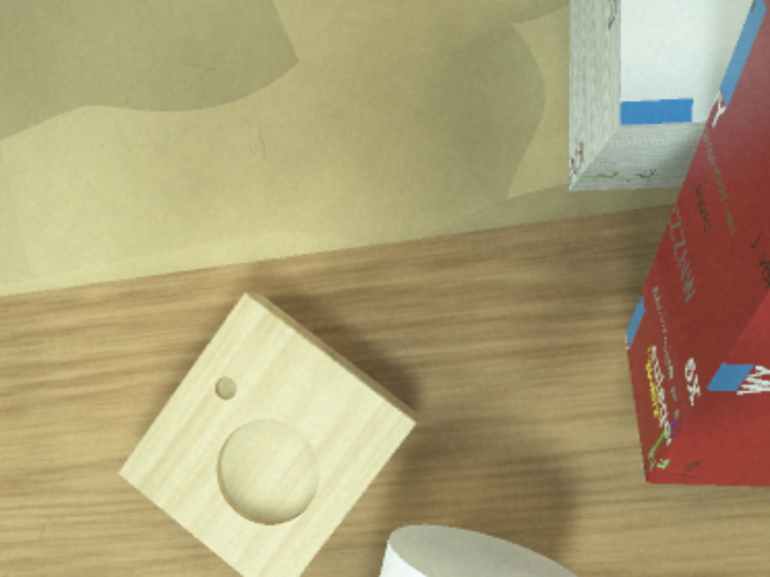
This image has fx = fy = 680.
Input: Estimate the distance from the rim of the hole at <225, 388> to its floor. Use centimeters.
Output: 0.3
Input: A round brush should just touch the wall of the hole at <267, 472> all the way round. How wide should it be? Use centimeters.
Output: 3.1
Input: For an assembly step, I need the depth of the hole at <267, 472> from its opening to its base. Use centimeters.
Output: 0.5
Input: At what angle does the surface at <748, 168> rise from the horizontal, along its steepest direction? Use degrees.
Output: 90
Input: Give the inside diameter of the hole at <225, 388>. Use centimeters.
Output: 0.7
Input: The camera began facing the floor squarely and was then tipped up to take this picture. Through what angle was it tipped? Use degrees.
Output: 7
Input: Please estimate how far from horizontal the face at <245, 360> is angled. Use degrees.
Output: 0
